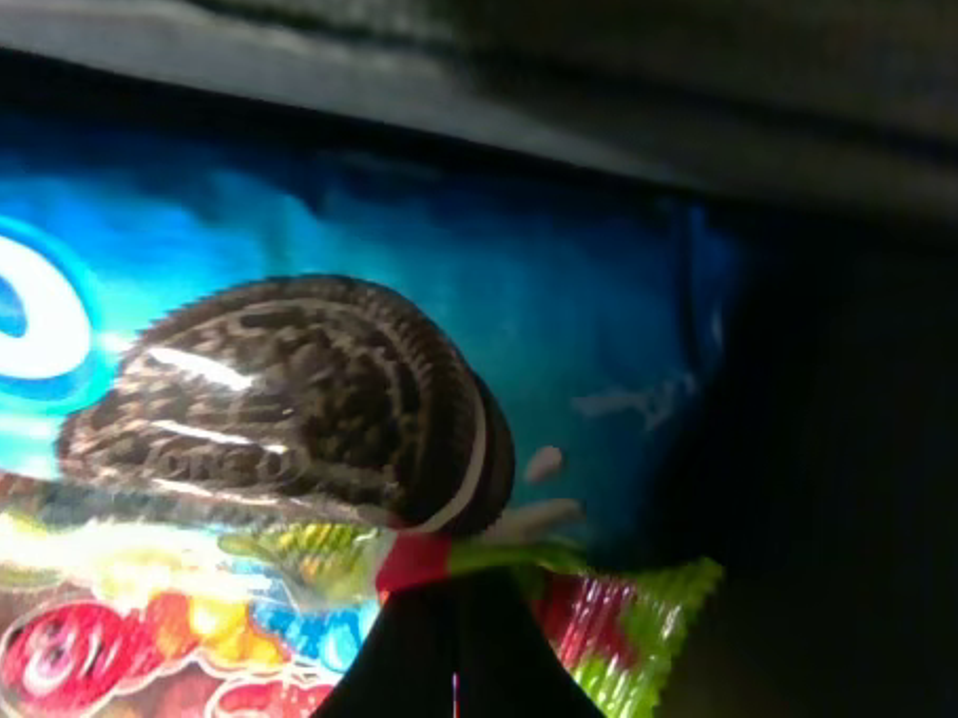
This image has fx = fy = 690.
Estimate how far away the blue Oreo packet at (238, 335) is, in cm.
7.0
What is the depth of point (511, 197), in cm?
7.5
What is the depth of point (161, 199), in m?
0.067
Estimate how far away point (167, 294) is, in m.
0.068
